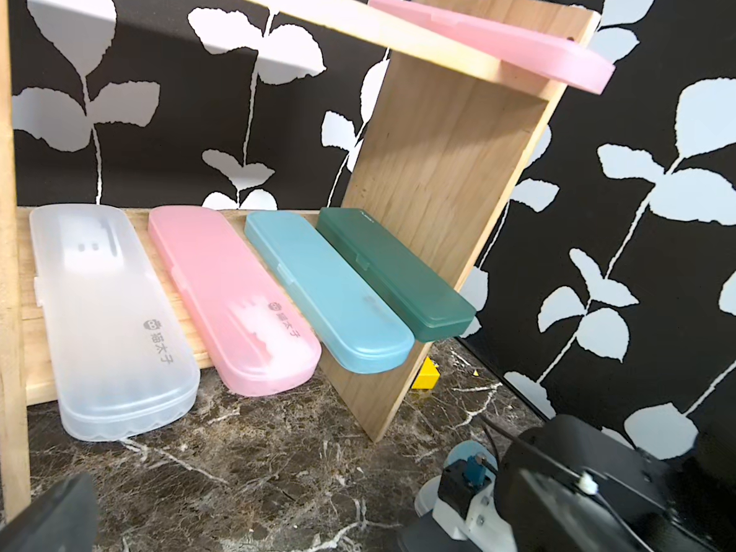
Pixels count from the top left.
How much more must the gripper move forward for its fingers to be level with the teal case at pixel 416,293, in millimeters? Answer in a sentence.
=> Moving straight along its axis, the tool tip reaches the level of the teal case at pixel 416,293 after 272 mm.
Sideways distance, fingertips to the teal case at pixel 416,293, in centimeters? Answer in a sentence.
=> To line the gripper up with the teal case at pixel 416,293, it needs to move 10.0 cm to the right.
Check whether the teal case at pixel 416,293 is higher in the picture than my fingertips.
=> Yes.
